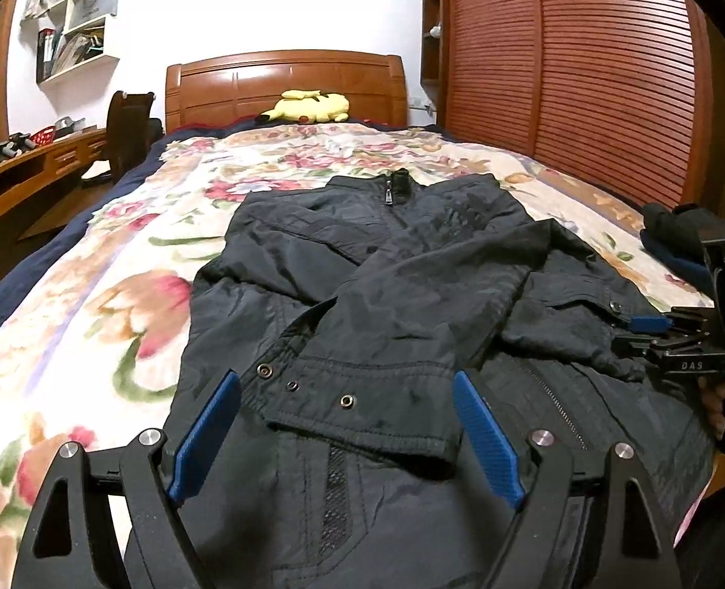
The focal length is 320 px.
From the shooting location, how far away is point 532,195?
2.126ft

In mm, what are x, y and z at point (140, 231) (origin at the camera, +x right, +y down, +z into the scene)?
(-360, -103, 417)

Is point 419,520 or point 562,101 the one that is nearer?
point 419,520

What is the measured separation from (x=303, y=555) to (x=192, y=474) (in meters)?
0.074

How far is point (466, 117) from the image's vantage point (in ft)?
4.343

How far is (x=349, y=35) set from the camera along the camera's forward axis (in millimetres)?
1391

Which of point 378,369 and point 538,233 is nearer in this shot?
point 378,369

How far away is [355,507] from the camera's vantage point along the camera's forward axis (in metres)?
0.121

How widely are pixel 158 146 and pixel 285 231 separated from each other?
4.233 ft

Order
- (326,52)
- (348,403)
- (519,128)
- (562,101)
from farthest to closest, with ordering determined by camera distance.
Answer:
(326,52), (519,128), (562,101), (348,403)

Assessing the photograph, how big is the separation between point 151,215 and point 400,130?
1402 mm

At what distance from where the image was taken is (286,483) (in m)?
0.133

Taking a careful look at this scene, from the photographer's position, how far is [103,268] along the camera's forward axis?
0.322m

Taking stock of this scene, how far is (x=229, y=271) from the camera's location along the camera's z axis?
29.3 cm

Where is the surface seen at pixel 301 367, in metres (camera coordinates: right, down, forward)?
(-0.038, 0.046, 0.193)

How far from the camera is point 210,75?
125.6 cm

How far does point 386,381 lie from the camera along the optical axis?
0.167 meters

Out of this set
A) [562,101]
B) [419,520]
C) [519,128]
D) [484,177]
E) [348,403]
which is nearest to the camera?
[419,520]

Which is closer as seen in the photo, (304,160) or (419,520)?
(419,520)

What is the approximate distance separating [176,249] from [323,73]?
1587mm

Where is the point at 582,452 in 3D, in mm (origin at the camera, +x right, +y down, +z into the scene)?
(62, 44, 64)

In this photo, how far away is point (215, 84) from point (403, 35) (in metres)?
1.165

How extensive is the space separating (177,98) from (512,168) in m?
1.649
